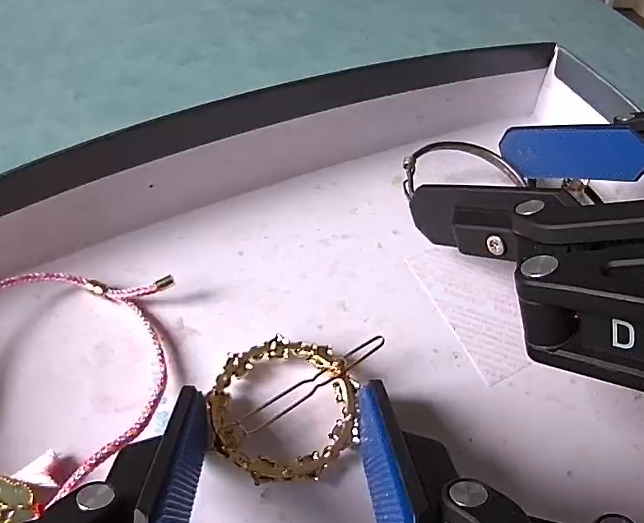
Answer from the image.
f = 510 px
pixel 409,343 observed depth: 14.6 cm
camera depth of pixel 496,205: 12.2 cm
direct distance pixel 409,343–pixel 595,443: 6.7 cm
